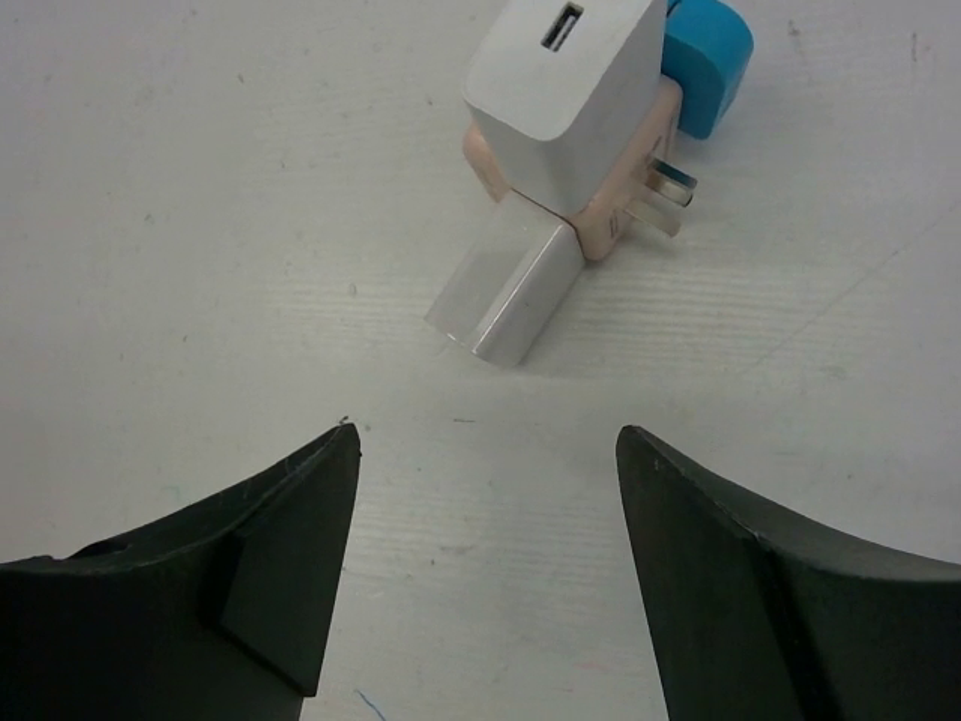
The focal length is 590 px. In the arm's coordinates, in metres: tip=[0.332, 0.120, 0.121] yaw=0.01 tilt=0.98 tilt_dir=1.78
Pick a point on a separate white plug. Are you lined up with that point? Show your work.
Separate white plug: at (562, 81)
Going straight down, the gripper lands at: (563, 429)
Gap right in the picture ≈ 0.022 m
Gap up in the picture ≈ 0.086 m
Picture right, in the arm's axes = (cos(yaw), sin(yaw)) = (cos(0.01), sin(0.01)) = (1.000, 0.010)
Picture up, in the arm's axes = (-sin(yaw), cos(yaw)) = (-0.010, 1.000)
Move = gap right * picture right + gap up * picture up = 0.022 * (1.000, 0.010) + 0.086 * (-0.010, 1.000) = (0.021, 0.086) m
Goal = tip + move = (0.332, 0.120) + (0.021, 0.086) = (0.353, 0.206) m
Distance to move = sqrt(0.021^2 + 0.086^2) = 0.089 m
Lined up (within 0.02 m)? 0.089 >= 0.02, so no
